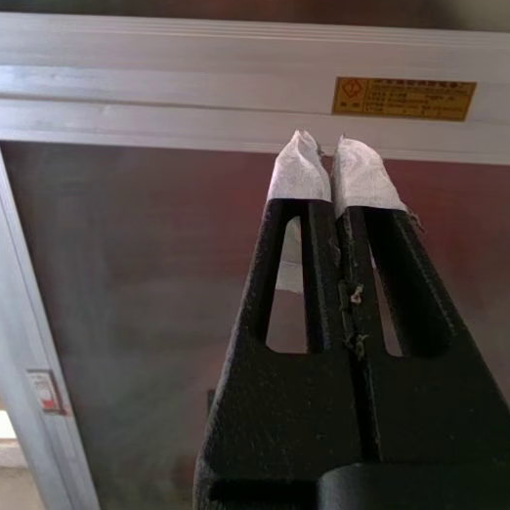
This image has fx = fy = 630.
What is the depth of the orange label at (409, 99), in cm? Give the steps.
Physical size ≈ 8.7 cm
Endpoints: (333, 96), (472, 102)
Size in the image = √((472 − 333)² + (102 − 96)²) = 139 px
Depth = focal length × physical size / size in the image = 630 × 8.7 / 139 = 39.4 cm
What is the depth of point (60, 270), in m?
0.513
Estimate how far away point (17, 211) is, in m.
0.473
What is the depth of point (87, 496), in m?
0.790
